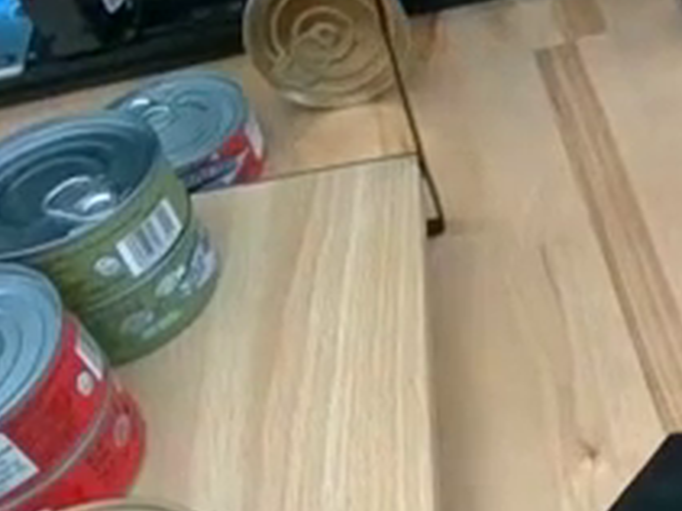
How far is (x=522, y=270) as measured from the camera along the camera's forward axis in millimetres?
483

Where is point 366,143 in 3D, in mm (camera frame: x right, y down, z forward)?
(16, -59, 580)

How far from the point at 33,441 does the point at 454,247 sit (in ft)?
0.723

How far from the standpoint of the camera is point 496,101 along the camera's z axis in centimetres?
57.9

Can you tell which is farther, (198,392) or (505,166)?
(505,166)

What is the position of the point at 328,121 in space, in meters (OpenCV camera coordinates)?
(-0.004, -0.074, 0.603)

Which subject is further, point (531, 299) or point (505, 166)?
point (505, 166)

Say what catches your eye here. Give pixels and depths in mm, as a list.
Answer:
- green tin (72, 221): 410 mm

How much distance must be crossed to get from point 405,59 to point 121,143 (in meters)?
0.234

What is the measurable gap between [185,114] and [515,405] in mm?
251

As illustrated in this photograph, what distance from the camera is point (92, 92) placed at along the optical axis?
0.682 meters

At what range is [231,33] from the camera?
674 mm

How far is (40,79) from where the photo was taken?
681 millimetres

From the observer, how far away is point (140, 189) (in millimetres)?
414

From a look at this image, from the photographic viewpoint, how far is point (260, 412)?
40.4 centimetres

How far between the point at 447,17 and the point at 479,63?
55 millimetres

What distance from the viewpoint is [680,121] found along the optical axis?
1.734 feet
